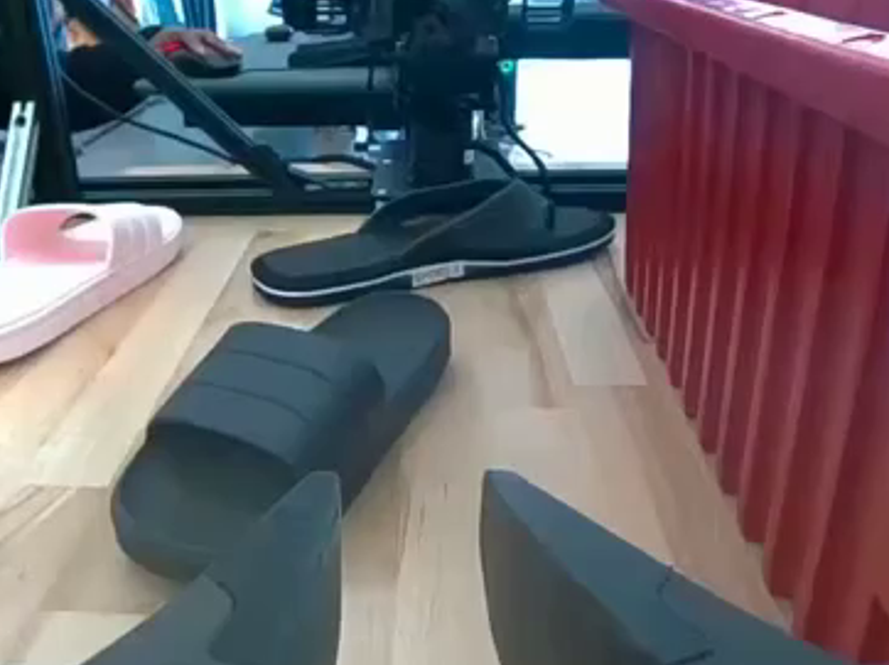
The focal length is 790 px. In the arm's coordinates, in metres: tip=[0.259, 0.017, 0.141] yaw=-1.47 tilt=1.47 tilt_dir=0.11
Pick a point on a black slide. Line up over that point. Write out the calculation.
Black slide: at (293, 406)
Going straight down, the gripper lands: below the image
Offset right in the image ~ -0.039 m
Offset up in the image ~ 0.207 m
Image right, in the arm's axes = (cos(yaw), sin(yaw)) = (cos(-1.47), sin(-1.47)) = (0.101, -0.995)
Image up, in the arm's axes = (-sin(yaw), cos(yaw)) = (0.995, 0.101)
Move = offset right * image right + offset up * image up = -0.039 * (0.101, -0.995) + 0.207 * (0.995, 0.101) = (0.202, 0.060) m
New position = tip + move = (0.259, 0.017) + (0.202, 0.060) = (0.461, 0.077) m
Distance to move = sqrt(0.202**2 + 0.060**2) = 0.211 m
Lined up before moving (within 0.02 m)? 0.211 >= 0.02, so no
